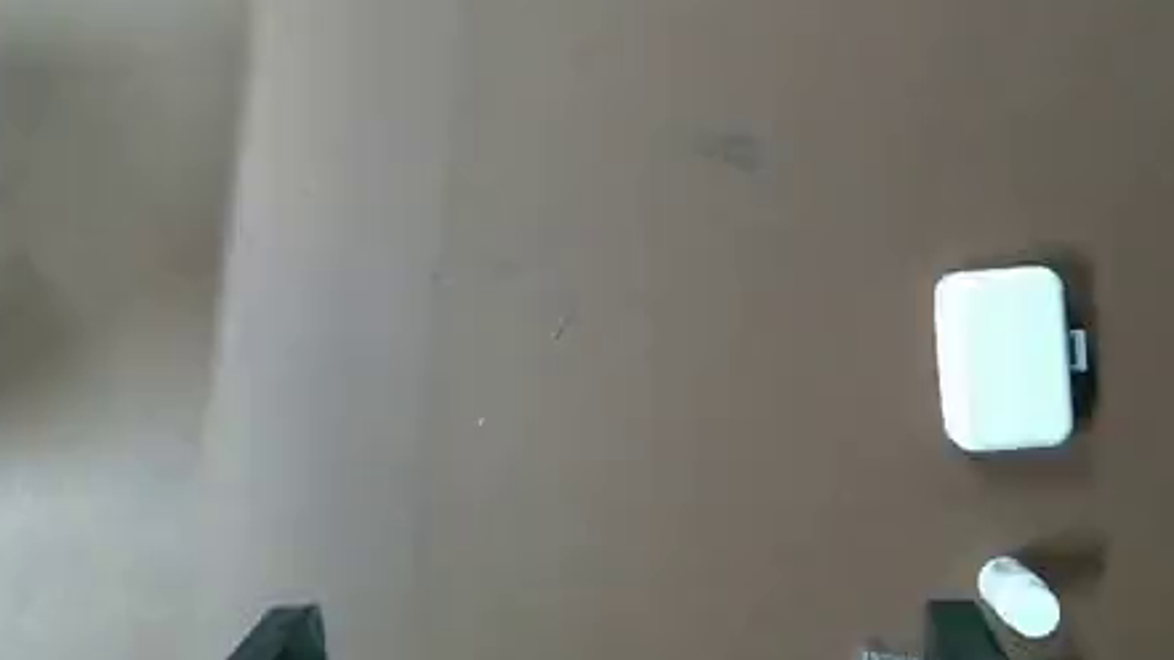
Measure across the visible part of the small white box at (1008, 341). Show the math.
Physical size ≈ 10.7 cm
Edges: (1003, 270), (1018, 448)
Size in the image = √((1018 - 1003)² + (448 - 270)²) = 179 px
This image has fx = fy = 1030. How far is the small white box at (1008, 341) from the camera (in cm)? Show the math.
Depth = focal length × physical size / size in the image = 1030 × 10.7 / 179 = 61.6 cm
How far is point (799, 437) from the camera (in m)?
0.645
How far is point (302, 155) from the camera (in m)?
0.637
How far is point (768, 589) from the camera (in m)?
0.643
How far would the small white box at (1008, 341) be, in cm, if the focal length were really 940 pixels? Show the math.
Depth = focal length × physical size / size in the image = 940 × 10.7 / 179 = 56.2 cm
